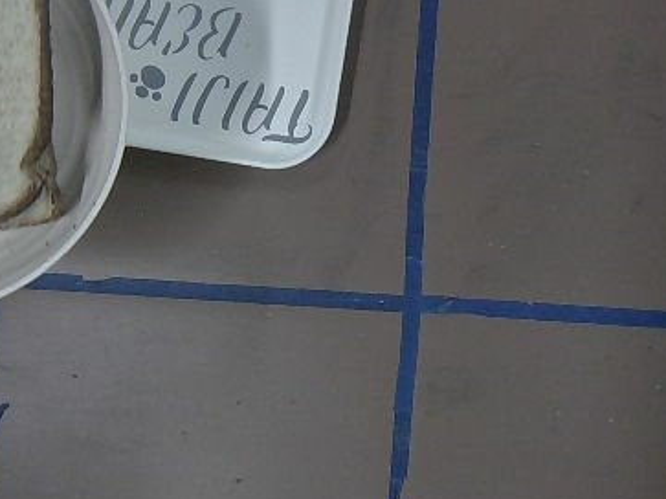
The camera sees point x=419, y=430 at a depth of 49cm.
As the crow flies, point x=380, y=221 to point x=419, y=430 is 12cm.
From where the picture was taken, point x=266, y=191 is about 49cm away.
The segment joining point x=650, y=35 and point x=266, y=191 has a length of 23cm.
